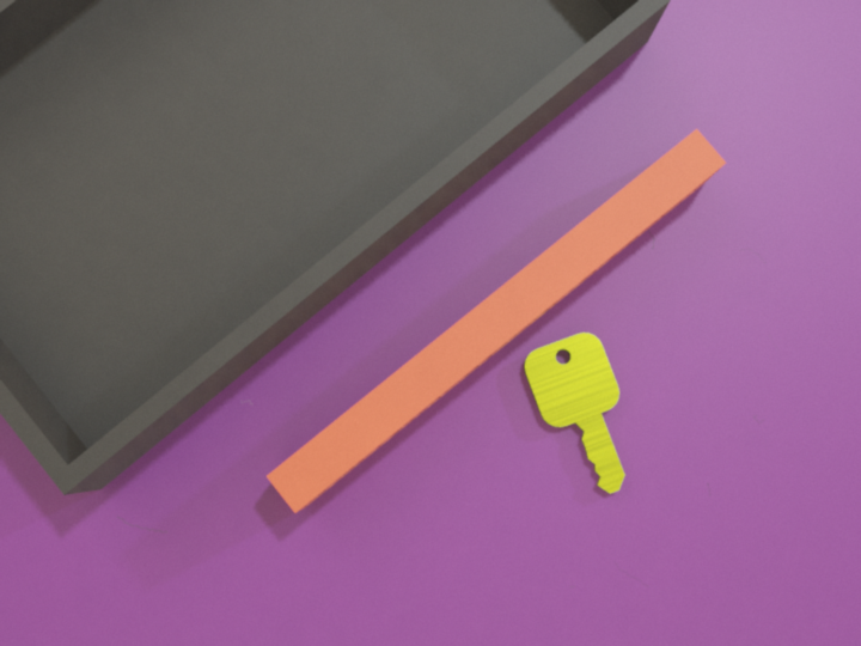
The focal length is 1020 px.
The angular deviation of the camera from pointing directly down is 6°.
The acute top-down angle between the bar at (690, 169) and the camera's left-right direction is 39°.
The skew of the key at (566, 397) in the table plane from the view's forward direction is 20°.
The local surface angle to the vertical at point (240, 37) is 90°.
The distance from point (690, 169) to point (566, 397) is 6 centimeters.
